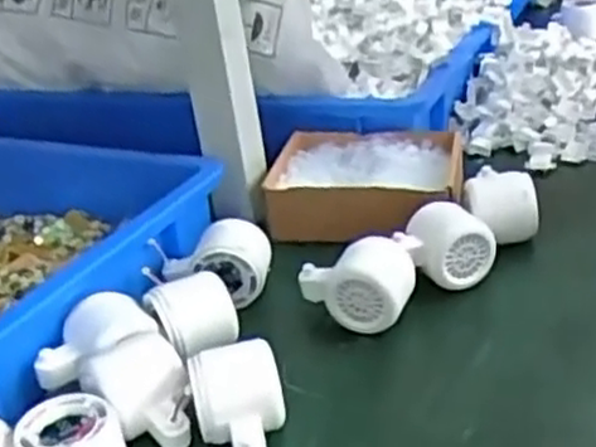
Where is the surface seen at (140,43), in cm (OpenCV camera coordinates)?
(-16.1, -18.5, 94.5)

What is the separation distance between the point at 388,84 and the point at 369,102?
5.6cm

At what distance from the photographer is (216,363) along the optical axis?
0.550 m

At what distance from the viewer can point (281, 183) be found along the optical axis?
2.686ft

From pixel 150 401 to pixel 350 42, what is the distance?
1.657 feet

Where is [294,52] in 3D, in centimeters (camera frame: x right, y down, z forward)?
(-0.2, -16.8, 88.1)

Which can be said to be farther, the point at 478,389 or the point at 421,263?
the point at 421,263

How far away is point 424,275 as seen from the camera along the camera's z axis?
0.680 meters

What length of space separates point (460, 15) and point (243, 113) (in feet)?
1.403

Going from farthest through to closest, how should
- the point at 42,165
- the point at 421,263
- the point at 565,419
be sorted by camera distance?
1. the point at 42,165
2. the point at 421,263
3. the point at 565,419

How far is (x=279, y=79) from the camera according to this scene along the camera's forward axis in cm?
89.1

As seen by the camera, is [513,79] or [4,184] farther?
[513,79]

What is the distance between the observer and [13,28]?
101.8 centimetres

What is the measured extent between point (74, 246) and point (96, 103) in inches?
9.88

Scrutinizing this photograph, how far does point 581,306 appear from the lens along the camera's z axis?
0.639 m

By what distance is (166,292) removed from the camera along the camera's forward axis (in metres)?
0.630

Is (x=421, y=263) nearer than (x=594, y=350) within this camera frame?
No

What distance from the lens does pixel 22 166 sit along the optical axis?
894 mm

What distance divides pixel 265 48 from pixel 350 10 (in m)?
0.166

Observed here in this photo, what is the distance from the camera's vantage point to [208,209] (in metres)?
0.793

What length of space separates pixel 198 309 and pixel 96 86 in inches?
18.43

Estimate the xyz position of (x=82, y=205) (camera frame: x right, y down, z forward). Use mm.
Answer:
(-207, -16, 877)

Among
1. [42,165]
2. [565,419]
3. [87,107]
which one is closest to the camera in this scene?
[565,419]
